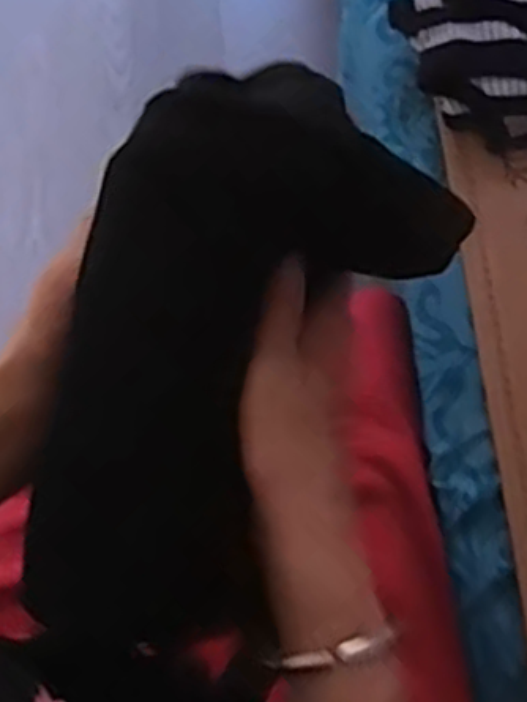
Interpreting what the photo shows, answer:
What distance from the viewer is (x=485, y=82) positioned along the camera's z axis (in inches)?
25.05

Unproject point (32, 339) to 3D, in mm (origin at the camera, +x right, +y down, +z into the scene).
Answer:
(-95, -6, 403)

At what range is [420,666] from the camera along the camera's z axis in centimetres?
57.6

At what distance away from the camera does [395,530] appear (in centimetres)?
60.9

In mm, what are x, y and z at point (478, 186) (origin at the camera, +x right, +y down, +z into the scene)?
(149, -114, 652)

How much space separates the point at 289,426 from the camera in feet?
1.254

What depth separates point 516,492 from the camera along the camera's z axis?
610 mm

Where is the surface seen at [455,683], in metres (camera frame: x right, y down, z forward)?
(0.115, 0.196, 0.594)

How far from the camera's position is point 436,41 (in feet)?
2.114

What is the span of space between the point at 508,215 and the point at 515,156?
0.136ft

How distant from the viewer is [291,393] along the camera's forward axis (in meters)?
0.383

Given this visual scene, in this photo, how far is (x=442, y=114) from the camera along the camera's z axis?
0.658 meters

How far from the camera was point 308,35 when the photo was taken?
133.0 cm
